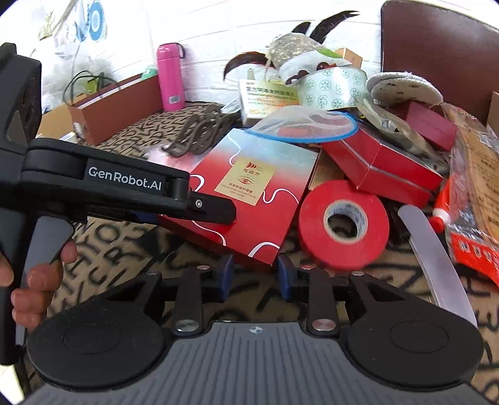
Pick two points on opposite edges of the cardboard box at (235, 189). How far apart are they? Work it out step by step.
True size ≈ 8.4 cm
Edge pixels: (192, 170), (293, 215)
Size in the image = √((293 − 192)² + (215 − 170)²) = 111 px
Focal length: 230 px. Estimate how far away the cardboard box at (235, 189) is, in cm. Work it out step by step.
Depth = focal length × true size ÷ size in the image = 230 × 8.4 ÷ 111 = 17.4 cm
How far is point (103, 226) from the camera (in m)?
0.223
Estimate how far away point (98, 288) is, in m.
0.160
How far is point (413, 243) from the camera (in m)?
0.162
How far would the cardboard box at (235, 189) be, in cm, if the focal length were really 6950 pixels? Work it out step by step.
Depth = focal length × true size ÷ size in the image = 6950 × 8.4 ÷ 111 = 525.9 cm
